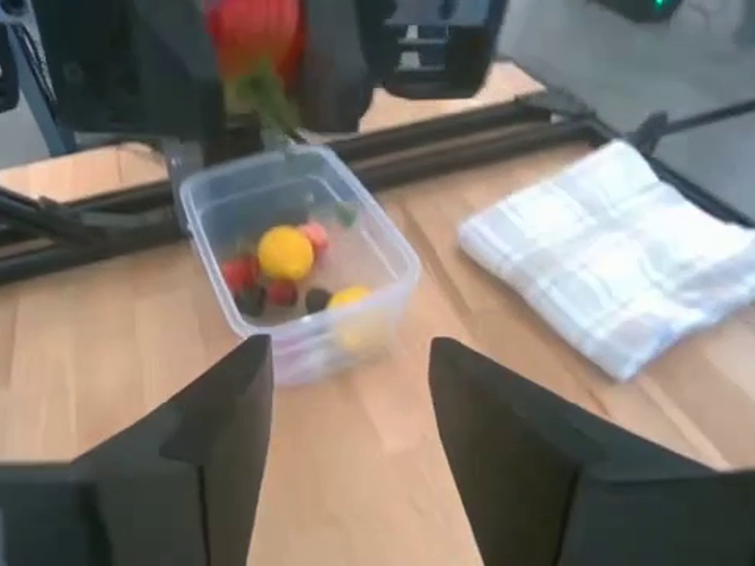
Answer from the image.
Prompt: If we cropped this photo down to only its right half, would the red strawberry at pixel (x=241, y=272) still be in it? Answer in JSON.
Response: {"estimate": "no"}

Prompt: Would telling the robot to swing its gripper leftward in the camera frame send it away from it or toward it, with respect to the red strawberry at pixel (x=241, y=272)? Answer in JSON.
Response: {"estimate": "toward it"}

